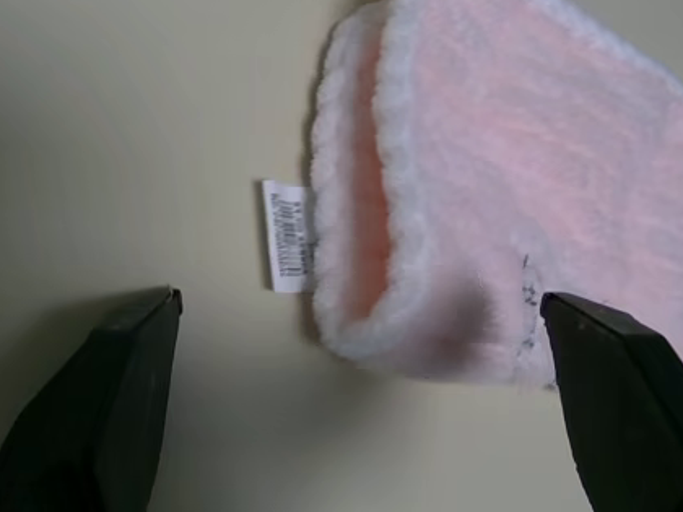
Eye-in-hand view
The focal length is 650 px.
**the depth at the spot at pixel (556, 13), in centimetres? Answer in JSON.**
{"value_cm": 19.6}

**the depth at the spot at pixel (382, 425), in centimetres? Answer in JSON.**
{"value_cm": 16.1}

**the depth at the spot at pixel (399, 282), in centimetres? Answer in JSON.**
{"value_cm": 14.2}

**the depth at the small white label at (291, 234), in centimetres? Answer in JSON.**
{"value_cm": 15.2}

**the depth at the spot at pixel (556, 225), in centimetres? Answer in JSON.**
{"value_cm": 19.4}

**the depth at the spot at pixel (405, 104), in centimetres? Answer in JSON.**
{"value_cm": 15.5}

